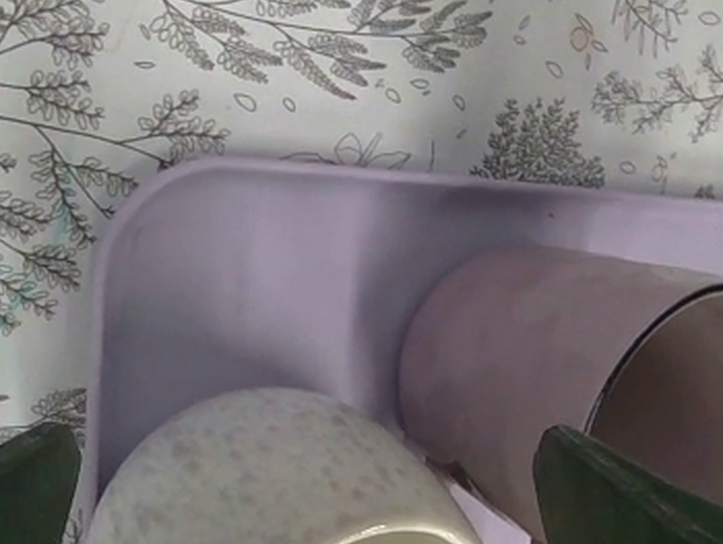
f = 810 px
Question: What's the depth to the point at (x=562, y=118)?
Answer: 28.3 centimetres.

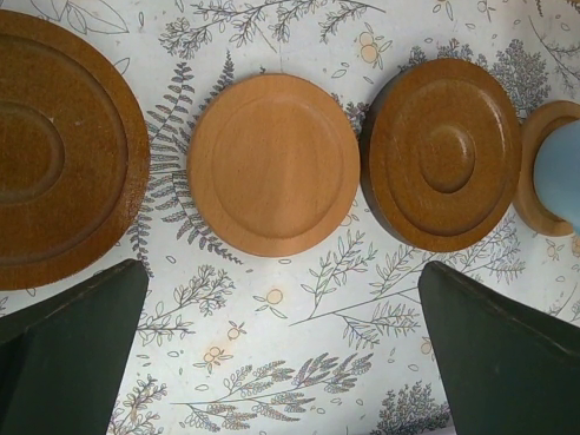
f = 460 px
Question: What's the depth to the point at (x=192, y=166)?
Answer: 21.0 centimetres.

